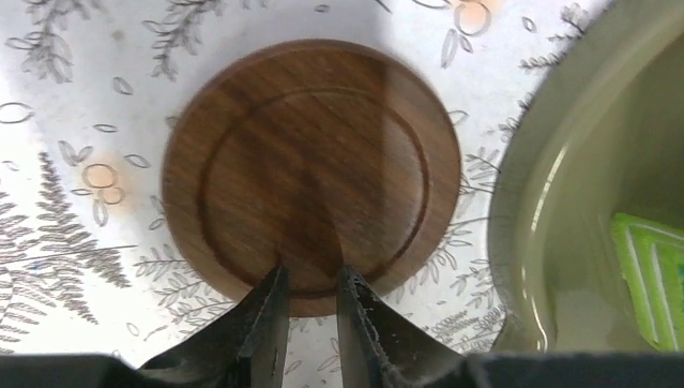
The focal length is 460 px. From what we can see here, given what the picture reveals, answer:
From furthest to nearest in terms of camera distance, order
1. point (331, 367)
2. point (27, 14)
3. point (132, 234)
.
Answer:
point (331, 367) → point (132, 234) → point (27, 14)

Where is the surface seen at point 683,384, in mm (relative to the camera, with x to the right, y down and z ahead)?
(24, 13, 33)

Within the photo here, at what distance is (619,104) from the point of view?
5.56 inches

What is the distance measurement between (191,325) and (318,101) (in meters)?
0.090

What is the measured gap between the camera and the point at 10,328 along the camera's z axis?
14.5 cm

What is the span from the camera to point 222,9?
11.8cm

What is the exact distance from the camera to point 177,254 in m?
0.145

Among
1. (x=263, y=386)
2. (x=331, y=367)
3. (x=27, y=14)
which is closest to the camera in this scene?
(x=263, y=386)

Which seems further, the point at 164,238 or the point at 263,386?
the point at 164,238

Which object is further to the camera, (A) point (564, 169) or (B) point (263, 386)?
(A) point (564, 169)

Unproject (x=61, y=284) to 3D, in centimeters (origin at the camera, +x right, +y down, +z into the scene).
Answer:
(-9.0, 2.9, 14.1)

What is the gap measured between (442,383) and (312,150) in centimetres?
9.9

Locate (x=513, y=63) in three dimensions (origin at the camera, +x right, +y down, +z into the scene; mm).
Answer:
(50, -38, 139)

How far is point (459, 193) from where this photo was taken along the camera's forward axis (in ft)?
0.509

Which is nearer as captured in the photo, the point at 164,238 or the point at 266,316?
the point at 266,316

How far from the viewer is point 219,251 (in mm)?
142

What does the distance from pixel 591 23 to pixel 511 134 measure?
3.7 cm

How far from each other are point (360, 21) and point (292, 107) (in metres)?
0.029

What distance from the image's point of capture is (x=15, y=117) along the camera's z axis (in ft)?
0.389

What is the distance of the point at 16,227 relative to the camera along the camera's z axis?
13.1cm

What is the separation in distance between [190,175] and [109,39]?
1.59 inches

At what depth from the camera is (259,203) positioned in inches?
5.42

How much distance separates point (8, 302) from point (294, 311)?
9.3 cm
